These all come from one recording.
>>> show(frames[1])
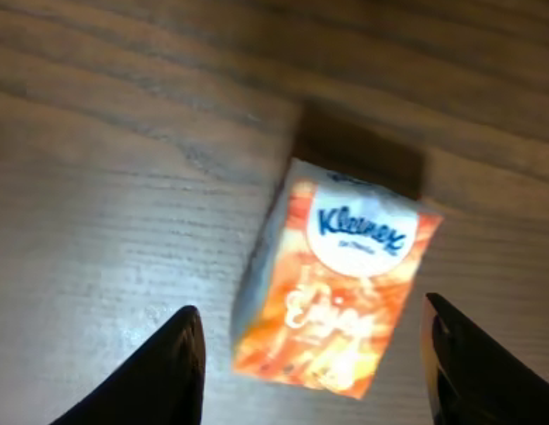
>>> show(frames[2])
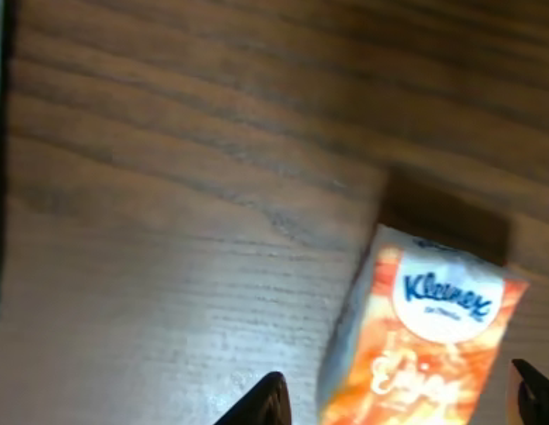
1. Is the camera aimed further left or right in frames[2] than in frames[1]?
left
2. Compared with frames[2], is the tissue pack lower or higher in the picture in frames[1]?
higher
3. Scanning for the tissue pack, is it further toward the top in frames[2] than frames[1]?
no
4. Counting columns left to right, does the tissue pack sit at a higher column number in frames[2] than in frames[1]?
yes
